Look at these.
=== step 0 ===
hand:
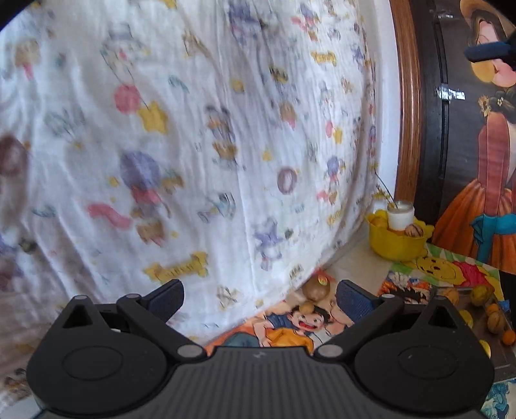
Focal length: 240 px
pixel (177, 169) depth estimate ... 20.5 centimeters.
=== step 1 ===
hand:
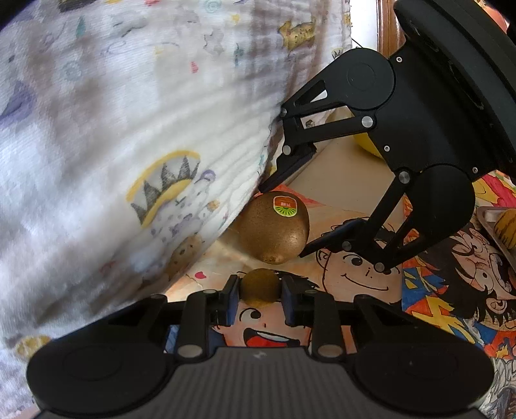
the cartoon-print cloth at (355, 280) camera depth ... 17.3 centimeters.
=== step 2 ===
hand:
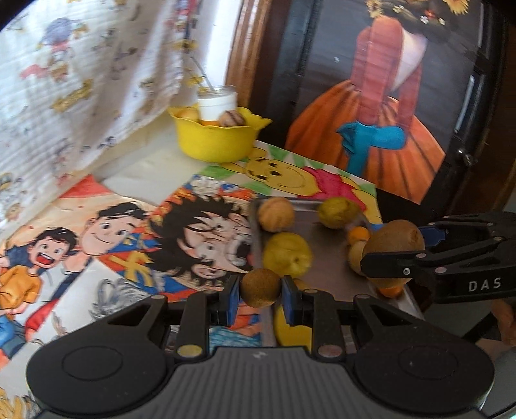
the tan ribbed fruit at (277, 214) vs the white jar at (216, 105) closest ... The tan ribbed fruit.
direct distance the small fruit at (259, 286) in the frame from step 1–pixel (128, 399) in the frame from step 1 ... 11.5 centimeters.
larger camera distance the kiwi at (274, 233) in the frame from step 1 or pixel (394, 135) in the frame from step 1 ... The kiwi at (274, 233) in the frame from step 1.
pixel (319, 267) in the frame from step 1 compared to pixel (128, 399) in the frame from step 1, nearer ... Pixel (128, 399) in the frame from step 1.
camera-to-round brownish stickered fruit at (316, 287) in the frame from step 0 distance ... 43.7 centimeters.
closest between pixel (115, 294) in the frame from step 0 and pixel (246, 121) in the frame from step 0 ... Pixel (115, 294) in the frame from step 0.
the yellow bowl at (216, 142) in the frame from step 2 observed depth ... 43.1 centimeters.
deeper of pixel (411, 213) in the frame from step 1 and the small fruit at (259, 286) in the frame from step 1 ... The small fruit at (259, 286) in the frame from step 1.
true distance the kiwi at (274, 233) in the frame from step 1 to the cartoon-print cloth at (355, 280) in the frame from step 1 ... 7.5 centimeters.
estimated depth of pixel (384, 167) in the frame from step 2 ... 77.2 centimeters.
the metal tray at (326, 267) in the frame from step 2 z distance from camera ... 30.6 centimeters.
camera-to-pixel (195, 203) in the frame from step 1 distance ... 9.8 centimeters.
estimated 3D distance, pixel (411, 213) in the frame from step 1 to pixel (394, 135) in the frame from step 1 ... 4.6 centimeters.
